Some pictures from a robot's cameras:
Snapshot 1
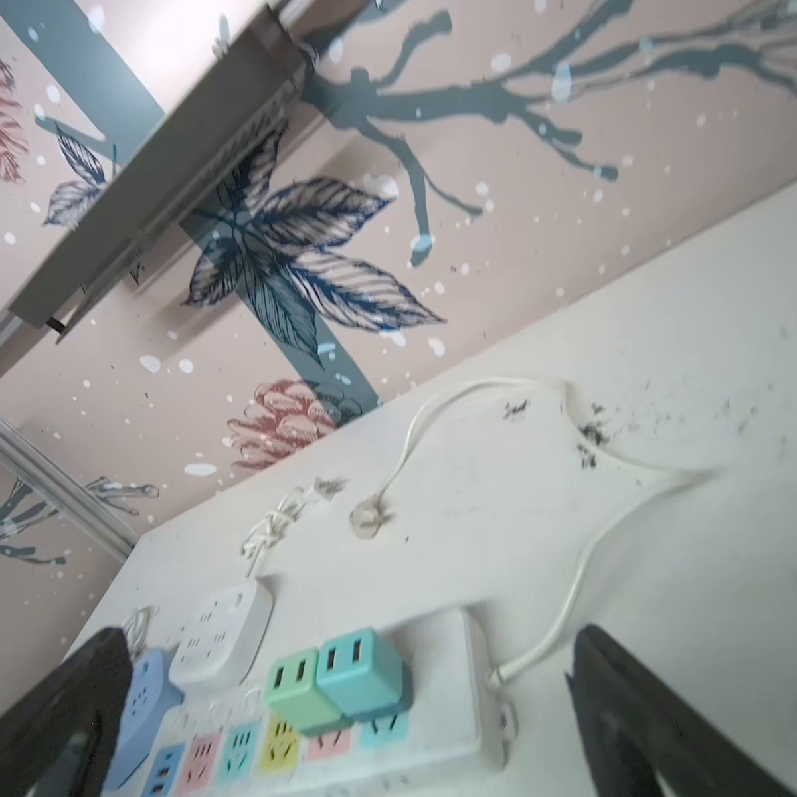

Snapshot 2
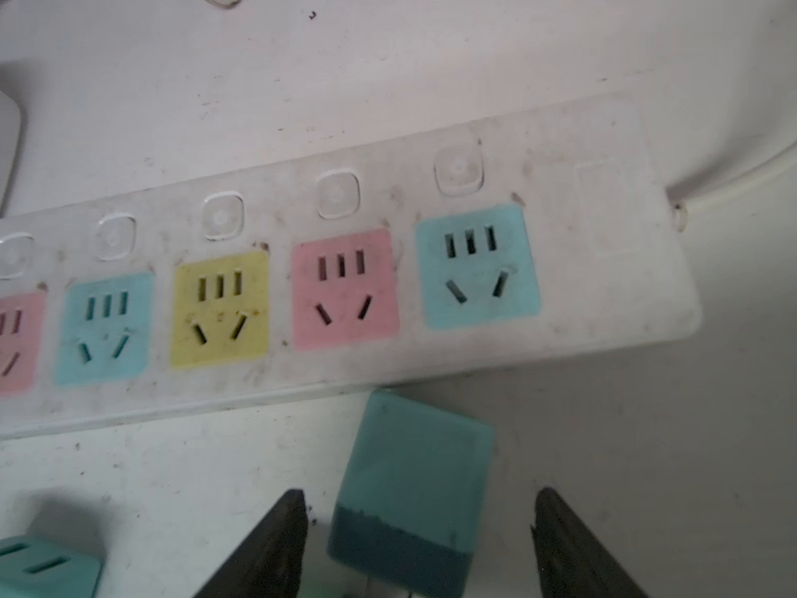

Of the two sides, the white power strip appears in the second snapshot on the right.
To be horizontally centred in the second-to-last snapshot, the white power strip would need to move right.
